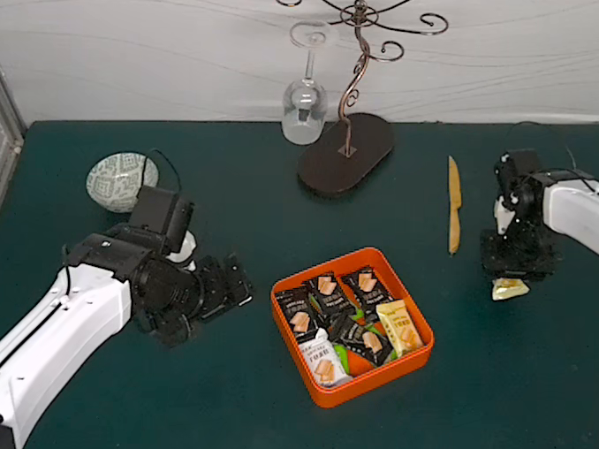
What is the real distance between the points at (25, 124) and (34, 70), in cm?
13.1
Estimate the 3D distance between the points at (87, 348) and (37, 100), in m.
0.791
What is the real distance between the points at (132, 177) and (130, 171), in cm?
1.0
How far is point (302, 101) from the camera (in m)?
0.953
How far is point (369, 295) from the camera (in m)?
0.971
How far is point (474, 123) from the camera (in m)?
1.260
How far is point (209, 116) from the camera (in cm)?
124.7
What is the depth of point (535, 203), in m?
0.782
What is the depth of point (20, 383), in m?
0.472
